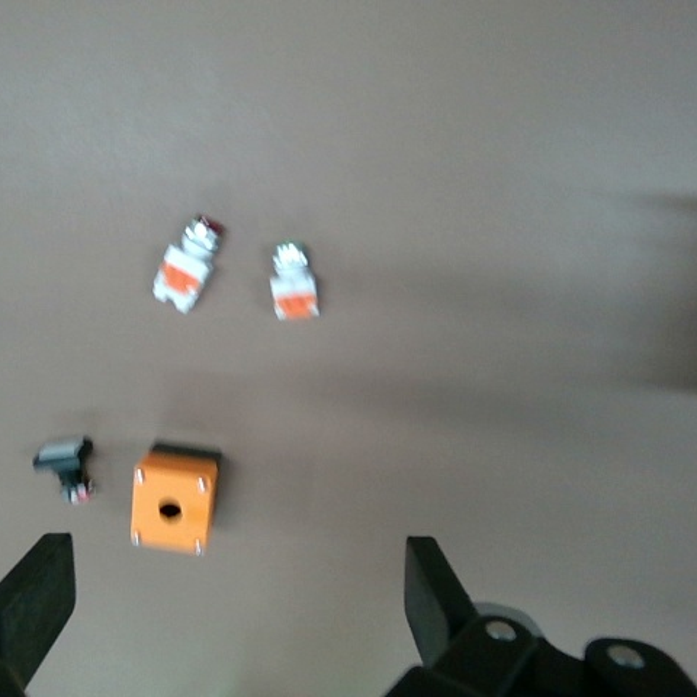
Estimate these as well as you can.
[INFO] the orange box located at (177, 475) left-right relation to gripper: Left
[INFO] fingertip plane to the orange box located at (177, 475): 34cm
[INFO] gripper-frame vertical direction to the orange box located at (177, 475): Down
